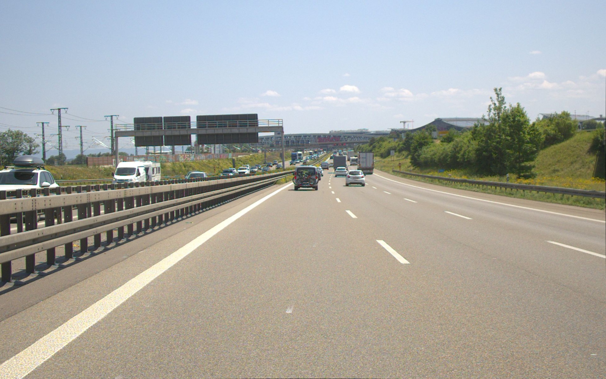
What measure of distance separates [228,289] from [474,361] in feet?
17.9

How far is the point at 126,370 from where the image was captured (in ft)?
26.9

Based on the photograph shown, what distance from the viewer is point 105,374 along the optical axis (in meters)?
7.88

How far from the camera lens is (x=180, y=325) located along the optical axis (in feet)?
34.5

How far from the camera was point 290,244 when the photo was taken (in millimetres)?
22006

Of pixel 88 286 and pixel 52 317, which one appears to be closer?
pixel 52 317

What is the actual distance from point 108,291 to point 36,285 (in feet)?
3.97

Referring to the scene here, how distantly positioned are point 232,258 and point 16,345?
9.23 metres

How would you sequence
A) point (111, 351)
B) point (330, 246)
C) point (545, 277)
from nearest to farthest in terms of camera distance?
point (111, 351) < point (545, 277) < point (330, 246)

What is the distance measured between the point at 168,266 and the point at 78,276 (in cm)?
189

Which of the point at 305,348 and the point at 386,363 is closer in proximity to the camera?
the point at 386,363

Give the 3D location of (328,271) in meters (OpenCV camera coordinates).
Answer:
(0.41, 1.28, 16.28)

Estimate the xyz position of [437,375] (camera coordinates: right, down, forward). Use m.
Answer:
(1.03, 1.41, 8.13)

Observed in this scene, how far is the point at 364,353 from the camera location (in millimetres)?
9062

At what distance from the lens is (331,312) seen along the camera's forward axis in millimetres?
11607

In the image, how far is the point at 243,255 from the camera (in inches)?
755

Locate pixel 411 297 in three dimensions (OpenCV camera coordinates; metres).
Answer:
(1.32, 1.33, 12.98)

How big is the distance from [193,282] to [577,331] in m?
5.98

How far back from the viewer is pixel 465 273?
16.1 metres

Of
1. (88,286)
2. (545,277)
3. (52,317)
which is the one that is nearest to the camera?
(52,317)

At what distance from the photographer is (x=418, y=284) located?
14.5 meters

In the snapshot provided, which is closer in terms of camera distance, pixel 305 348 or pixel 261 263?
pixel 305 348

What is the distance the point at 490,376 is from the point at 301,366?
1441 mm
